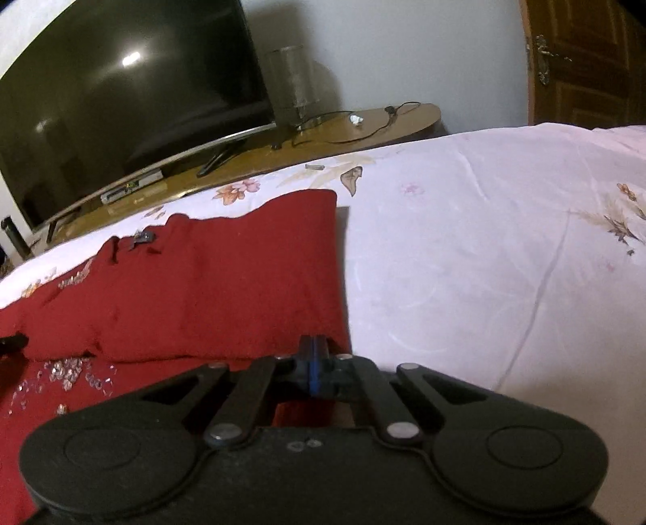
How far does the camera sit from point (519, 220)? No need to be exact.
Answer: Depth: 21 cm.
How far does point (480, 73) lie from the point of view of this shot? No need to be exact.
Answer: Estimated at 79 cm.
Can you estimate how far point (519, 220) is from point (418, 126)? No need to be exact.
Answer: Roughly 60 cm in a straight line.
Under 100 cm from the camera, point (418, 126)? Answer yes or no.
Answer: Yes.
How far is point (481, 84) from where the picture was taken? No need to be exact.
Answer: Close to 82 cm.
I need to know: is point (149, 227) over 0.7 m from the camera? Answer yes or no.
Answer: No.
